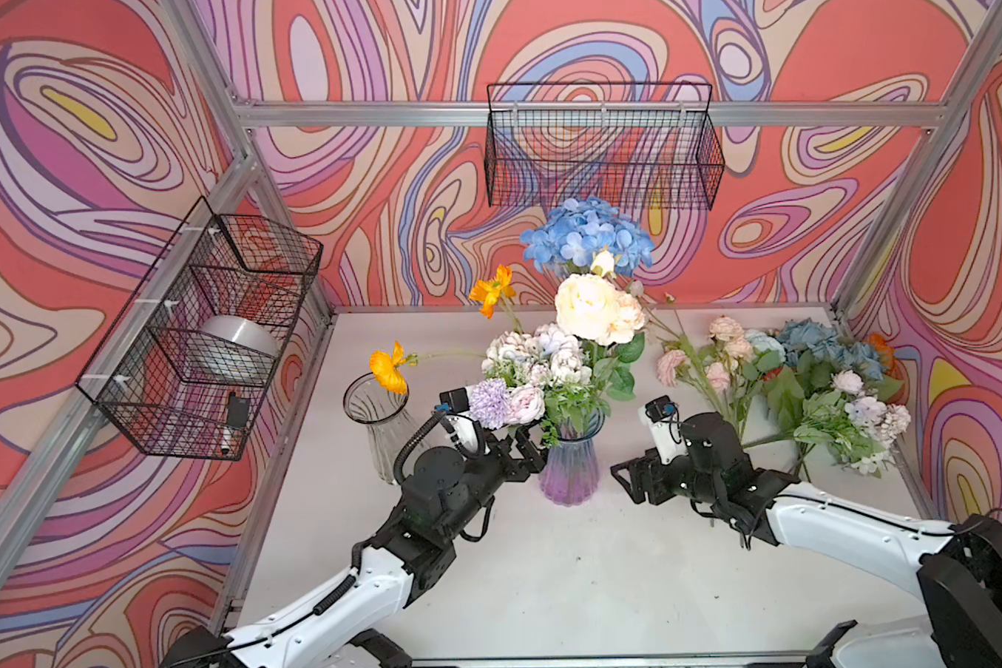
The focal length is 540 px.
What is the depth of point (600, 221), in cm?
69.9
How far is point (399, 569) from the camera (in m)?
0.574
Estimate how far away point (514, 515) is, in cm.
92.4
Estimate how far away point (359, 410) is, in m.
0.837
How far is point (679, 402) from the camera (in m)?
1.078
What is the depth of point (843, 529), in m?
0.543
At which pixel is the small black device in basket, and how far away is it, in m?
(239, 406), 0.746 m
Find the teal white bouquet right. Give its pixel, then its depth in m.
(828, 390), 0.980 m
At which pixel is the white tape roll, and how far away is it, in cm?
(238, 330), 75.6 cm
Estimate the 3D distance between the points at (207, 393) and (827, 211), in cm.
116.0
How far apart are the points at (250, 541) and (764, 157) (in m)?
1.159
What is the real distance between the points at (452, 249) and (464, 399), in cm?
56.6
